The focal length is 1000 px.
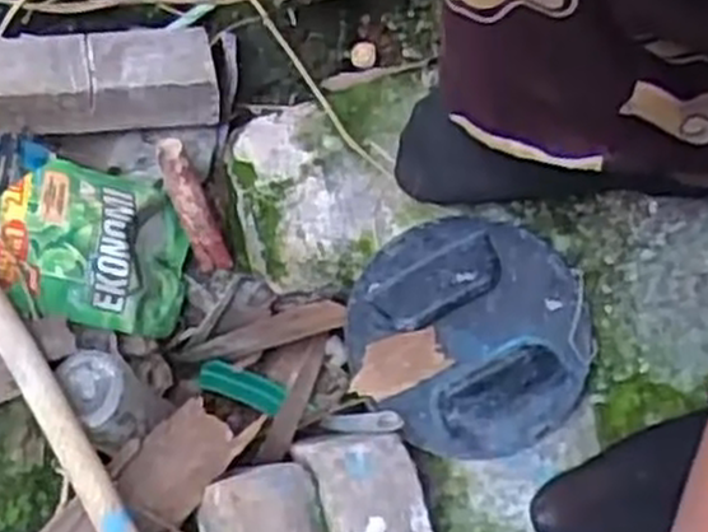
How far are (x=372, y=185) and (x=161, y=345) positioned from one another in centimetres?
18.1

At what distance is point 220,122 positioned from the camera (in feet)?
2.111

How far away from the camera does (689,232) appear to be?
60.4 centimetres

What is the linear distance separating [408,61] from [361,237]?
0.378 ft

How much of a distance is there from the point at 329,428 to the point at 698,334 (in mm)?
238

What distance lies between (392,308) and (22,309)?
8.56 inches

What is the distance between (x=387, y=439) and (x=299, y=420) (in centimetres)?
13.5

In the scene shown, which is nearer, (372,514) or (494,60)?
(494,60)

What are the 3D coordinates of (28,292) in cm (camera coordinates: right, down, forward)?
(-19.1, 1.6, 57.0)

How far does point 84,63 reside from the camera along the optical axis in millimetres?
592

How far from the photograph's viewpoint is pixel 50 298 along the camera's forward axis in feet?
1.914

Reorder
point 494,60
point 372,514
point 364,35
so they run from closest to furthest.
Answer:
point 494,60 → point 372,514 → point 364,35

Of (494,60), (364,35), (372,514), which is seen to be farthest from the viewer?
(364,35)

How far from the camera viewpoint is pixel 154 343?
2.152 feet

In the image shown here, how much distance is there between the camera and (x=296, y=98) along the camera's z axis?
0.647 metres

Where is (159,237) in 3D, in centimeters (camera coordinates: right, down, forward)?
(-12.9, -1.9, 65.5)

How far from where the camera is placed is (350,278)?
0.617 metres

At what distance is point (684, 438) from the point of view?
576mm

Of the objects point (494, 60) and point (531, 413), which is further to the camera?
point (531, 413)

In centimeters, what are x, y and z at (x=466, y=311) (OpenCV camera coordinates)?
(6.5, 2.6, 61.5)

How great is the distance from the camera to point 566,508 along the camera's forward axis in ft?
1.949

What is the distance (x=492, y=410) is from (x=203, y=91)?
0.256 meters
